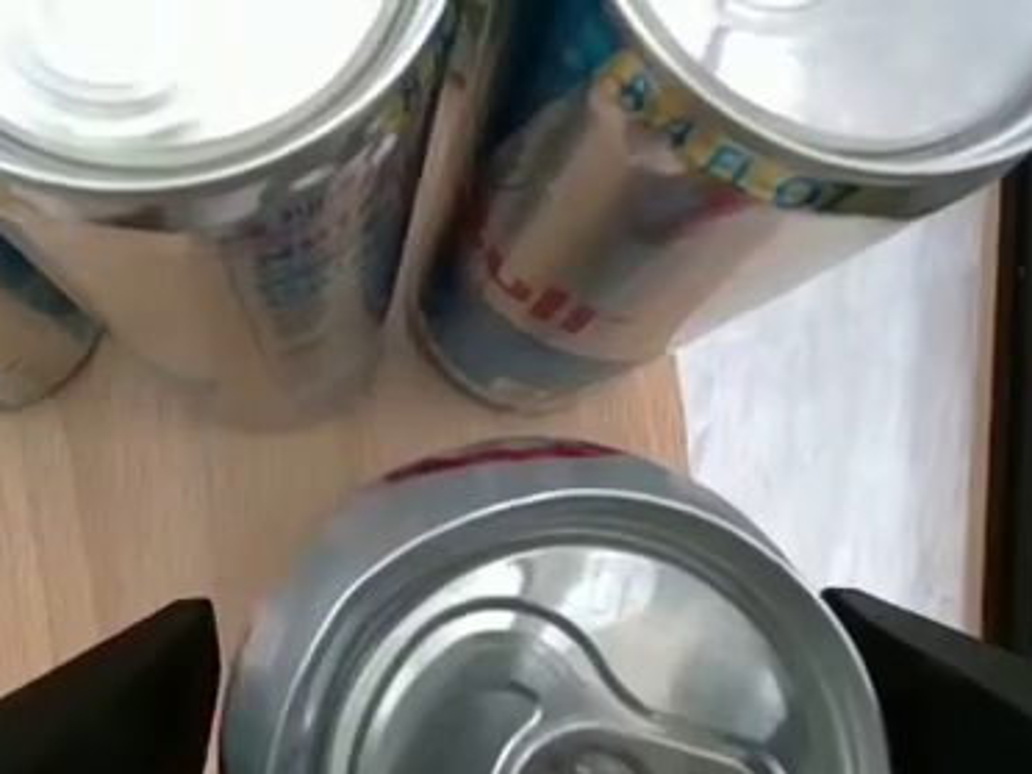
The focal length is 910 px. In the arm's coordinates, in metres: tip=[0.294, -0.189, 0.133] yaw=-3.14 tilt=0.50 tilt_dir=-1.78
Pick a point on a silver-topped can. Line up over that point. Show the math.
Silver-topped can: at (561, 736)
Where the gripper would land: (500, 651)
Offset right in the image: about -0.002 m
Offset up in the image: about -0.005 m
Image right, in the arm's axes = (cos(yaw), sin(yaw)) = (cos(-3.14), sin(-3.14)) = (-1.000, -0.002)
Image up, in the arm's axes = (-sin(yaw), cos(yaw)) = (0.002, -1.000)
Move = offset right * image right + offset up * image up = -0.002 * (-1.000, -0.002) + (-0.005) * (0.002, -1.000) = (0.002, 0.005) m
Target = tip + move = (0.294, -0.189) + (0.002, 0.005) = (0.296, -0.184) m
Length of the move = sqrt(0.002^2 + 0.005^2) = 0.005 m
Lined up before moving (within 0.02 m)? 0.005 < 0.02, so yes
